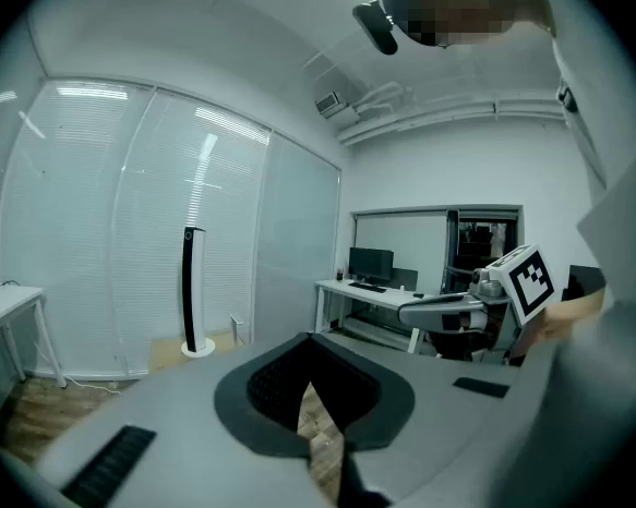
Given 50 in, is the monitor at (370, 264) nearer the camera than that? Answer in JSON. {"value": false}
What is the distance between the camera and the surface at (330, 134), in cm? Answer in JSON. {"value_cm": 211.7}
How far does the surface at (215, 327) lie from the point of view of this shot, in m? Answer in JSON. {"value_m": 1.206}
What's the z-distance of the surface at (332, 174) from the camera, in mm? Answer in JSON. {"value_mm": 2179}
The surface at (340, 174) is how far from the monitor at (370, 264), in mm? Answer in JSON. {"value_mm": 1383}
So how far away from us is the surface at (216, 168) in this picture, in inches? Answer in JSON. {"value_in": 44.9}
